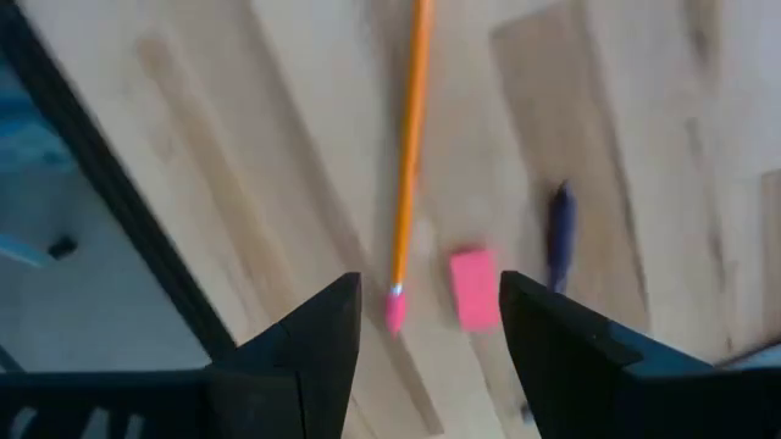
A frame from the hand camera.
Prompt: If the picture were flipped upside down, would the pink eraser at x=474, y=289 be above the orange pencil at x=409, y=183?
Response: yes

Prompt: With the camera looking straight north, which compass direction, west or east, leads from the orange pencil at x=409, y=183 toward the dark pen at x=560, y=232?
Response: east

Prompt: To hold on to the dark pen at x=560, y=232 with a single half-width crop, which side should I cut away, right or left?
Response: left

Prompt: Viewed upside down, would the orange pencil at x=409, y=183 look lower in the photo than the pink eraser at x=474, y=289?
Response: yes

